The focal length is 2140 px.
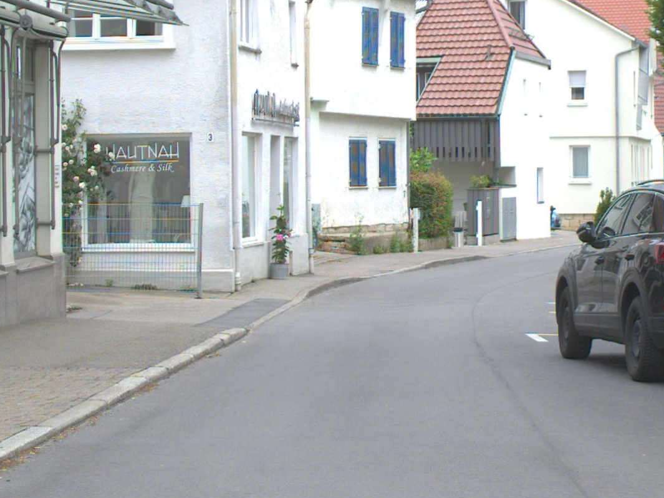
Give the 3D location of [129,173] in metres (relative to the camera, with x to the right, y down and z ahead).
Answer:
(-2.97, -1.10, 31.27)

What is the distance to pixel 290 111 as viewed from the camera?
34.1 meters

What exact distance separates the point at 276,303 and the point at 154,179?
3.69 m

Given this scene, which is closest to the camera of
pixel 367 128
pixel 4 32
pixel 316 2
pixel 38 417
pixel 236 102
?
pixel 38 417

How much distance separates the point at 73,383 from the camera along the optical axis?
16395mm

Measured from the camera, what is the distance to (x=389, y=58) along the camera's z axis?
4884 cm

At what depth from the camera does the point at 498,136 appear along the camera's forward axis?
6370 cm

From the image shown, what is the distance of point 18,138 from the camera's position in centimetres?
2168

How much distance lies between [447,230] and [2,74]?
109 ft

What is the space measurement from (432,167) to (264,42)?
2233cm

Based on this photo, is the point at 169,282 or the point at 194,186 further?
the point at 194,186

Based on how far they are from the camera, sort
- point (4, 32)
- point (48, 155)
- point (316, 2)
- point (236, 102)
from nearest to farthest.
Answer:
point (4, 32), point (48, 155), point (236, 102), point (316, 2)

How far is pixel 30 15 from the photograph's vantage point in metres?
22.2

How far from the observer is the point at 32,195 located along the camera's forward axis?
2230 centimetres

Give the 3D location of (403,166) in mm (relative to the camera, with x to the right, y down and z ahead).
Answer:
(1687, -1930, 50287)

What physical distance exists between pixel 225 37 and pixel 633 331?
48.9 feet

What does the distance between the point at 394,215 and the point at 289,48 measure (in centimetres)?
1579

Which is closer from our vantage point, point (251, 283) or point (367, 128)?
point (251, 283)

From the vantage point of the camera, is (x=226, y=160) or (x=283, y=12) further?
(x=283, y=12)

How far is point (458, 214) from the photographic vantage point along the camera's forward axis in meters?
55.2

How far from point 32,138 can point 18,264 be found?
4.49ft

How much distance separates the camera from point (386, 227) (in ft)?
163

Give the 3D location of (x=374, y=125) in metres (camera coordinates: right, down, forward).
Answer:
(0.98, -2.81, 48.97)
